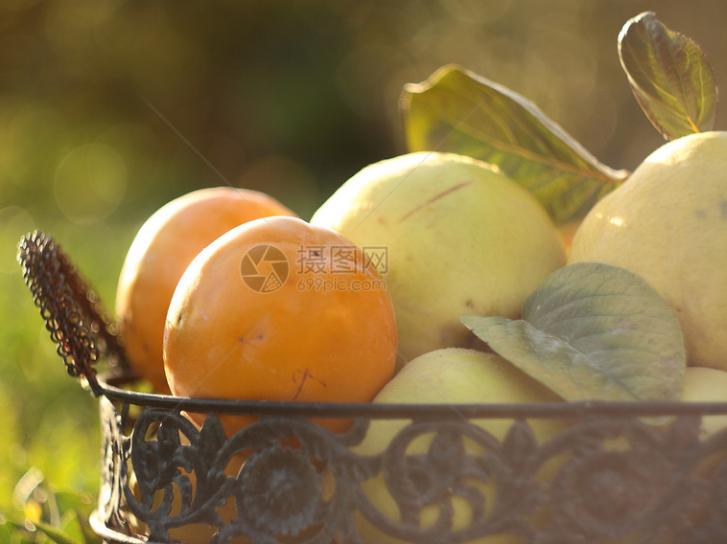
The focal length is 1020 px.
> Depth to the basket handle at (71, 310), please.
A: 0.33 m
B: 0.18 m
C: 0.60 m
A
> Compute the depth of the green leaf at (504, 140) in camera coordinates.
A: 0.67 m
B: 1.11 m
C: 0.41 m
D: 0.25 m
C
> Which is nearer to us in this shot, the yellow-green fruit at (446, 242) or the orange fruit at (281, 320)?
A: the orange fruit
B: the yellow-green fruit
A
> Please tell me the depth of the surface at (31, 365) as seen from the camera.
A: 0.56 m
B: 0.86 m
A
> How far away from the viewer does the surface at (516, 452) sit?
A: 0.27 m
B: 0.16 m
A
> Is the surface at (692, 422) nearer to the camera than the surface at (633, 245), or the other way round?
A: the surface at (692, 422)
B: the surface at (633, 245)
A
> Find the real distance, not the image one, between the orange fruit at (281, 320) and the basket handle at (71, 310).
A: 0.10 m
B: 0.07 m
B
